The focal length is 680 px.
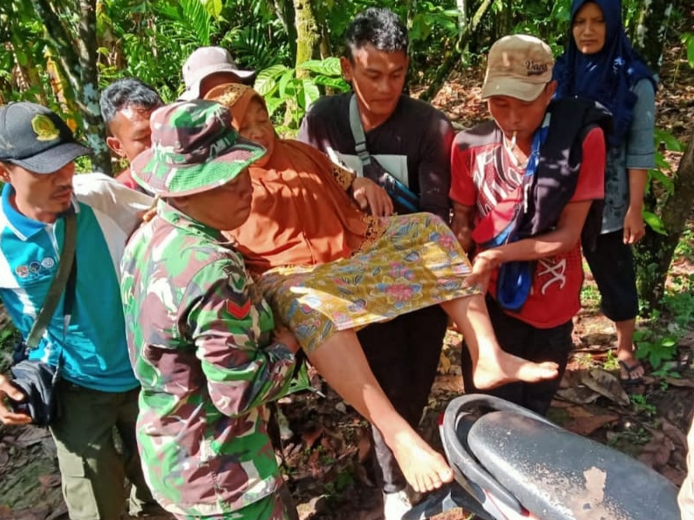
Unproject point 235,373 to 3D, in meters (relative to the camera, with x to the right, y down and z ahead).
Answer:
(-0.29, 0.30, 1.80)

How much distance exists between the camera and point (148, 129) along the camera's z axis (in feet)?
9.21

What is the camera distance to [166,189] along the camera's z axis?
1792 millimetres

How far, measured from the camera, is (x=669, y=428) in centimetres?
327

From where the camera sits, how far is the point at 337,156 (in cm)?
269

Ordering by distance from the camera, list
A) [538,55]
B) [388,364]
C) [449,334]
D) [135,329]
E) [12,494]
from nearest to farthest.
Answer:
[135,329] < [538,55] < [388,364] < [12,494] < [449,334]

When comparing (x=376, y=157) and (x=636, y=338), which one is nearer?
(x=376, y=157)

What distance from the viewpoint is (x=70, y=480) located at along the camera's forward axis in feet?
8.00

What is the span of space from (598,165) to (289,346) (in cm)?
131

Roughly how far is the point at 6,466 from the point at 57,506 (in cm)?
54

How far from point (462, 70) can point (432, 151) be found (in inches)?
296

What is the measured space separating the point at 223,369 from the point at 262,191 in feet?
2.53

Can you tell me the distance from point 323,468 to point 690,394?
1937 mm

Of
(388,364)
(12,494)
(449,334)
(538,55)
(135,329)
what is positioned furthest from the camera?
(449,334)

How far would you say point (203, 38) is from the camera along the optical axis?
21.0 ft

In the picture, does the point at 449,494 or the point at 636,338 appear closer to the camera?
the point at 449,494

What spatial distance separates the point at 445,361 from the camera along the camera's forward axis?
4.03 m

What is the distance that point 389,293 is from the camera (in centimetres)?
231

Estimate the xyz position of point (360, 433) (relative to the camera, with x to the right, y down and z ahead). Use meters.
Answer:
(0.07, 0.88, 3.45)

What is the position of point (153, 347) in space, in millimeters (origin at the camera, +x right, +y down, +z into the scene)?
(-524, 239, 1874)

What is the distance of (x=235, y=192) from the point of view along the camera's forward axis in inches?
72.5

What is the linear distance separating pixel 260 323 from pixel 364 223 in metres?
0.70

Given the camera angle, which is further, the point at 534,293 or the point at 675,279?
the point at 675,279
